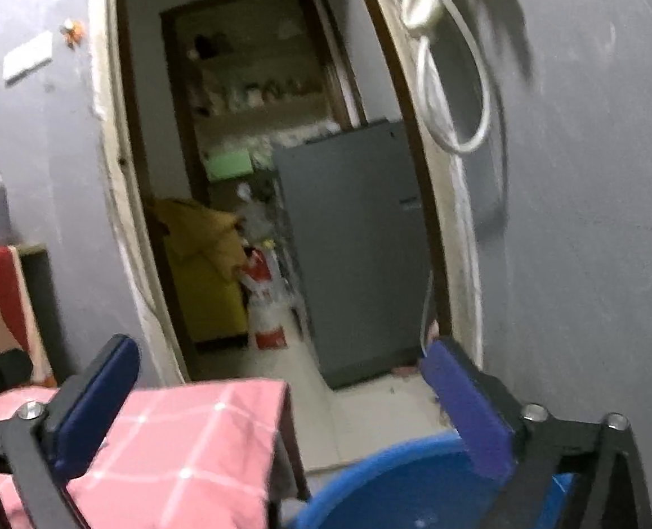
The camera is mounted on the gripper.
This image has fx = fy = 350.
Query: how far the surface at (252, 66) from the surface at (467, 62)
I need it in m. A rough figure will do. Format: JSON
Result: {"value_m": 1.53}
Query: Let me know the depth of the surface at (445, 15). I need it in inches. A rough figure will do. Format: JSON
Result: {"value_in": 22}
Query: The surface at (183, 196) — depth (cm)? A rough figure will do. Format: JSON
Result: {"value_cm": 179}
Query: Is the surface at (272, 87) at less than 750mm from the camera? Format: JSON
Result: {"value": false}
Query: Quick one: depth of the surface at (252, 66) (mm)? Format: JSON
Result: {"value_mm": 1766}
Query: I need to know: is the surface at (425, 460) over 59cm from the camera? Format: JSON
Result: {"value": false}
